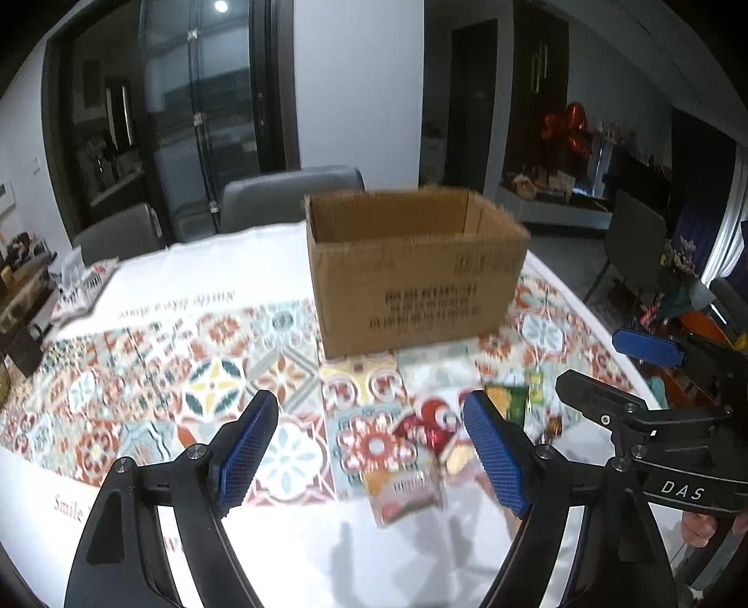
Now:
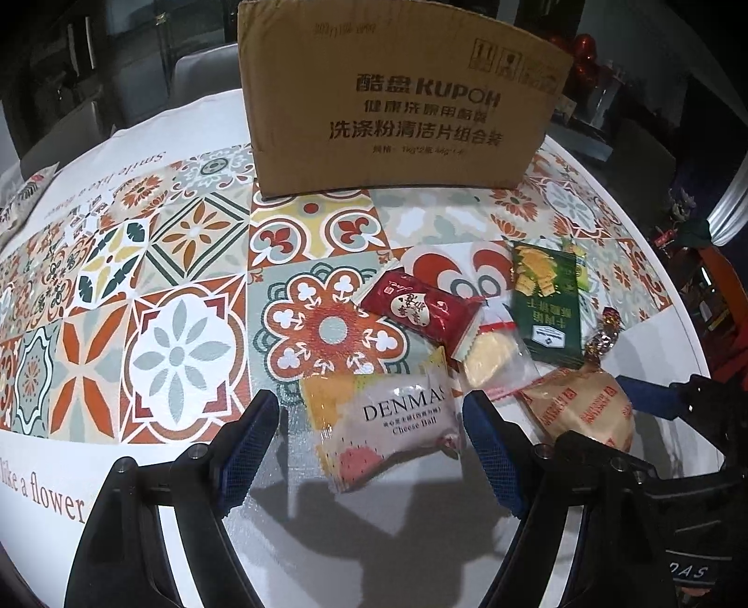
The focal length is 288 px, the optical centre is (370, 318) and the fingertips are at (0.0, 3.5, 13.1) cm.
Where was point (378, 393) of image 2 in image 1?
[400, 479]
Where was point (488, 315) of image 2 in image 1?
[462, 435]
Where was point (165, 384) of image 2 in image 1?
[278, 474]
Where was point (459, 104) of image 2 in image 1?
[449, 297]
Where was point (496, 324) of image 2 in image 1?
[465, 440]
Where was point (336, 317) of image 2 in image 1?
[378, 439]
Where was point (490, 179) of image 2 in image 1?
[476, 332]
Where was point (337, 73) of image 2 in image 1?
[374, 292]
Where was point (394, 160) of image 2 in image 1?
[410, 334]
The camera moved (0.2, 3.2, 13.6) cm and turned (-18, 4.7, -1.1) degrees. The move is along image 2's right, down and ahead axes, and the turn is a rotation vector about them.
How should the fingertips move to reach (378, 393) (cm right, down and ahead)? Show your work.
Match in image 1: (400, 479)
Lens distortion: too large to triangulate
Estimated depth ≈ 11.0 cm
Right of the camera = (x - centre x) · depth / focal length = (378 - 370) · 11.0 / 288 = 0.3 cm
Down from the camera = (y - centre y) · depth / focal length = (393 - 318) · 11.0 / 288 = 2.9 cm
From the fingertips = (right, down, depth) - fingertips = (0.3, 2.9, 11.0) - (0.0, 3.5, 13.1) = (0.3, -0.6, -2.1) cm
Between the fingers? maybe
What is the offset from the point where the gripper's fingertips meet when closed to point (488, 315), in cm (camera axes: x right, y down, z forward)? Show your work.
Match in image 1: (462, 435)
Lens distortion: too large to triangulate
Estimated depth ≈ 15.0 cm
Right of the camera ≈ 6.6 cm
Down from the camera ≈ -0.1 cm
From the fingertips = (right, down, depth) - fingertips = (6.6, -0.1, 15.0) - (0.0, 3.5, 13.1) = (6.6, -3.6, 1.9) cm
Between the fingers? no
